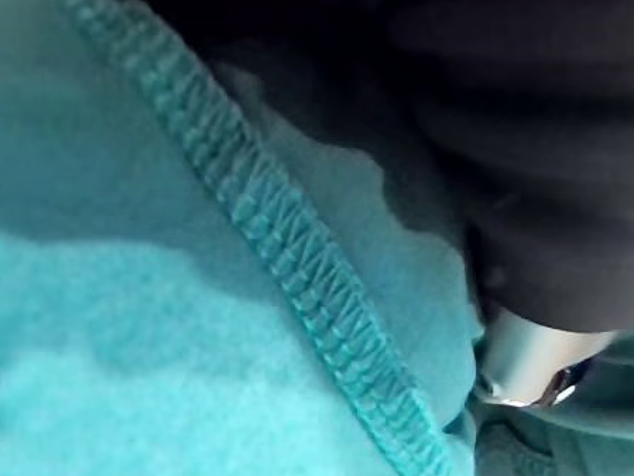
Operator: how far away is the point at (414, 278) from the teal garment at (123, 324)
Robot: It's about 42 mm.
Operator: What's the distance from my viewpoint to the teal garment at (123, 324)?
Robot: Close to 57 mm.
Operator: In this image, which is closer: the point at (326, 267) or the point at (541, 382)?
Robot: The point at (326, 267).
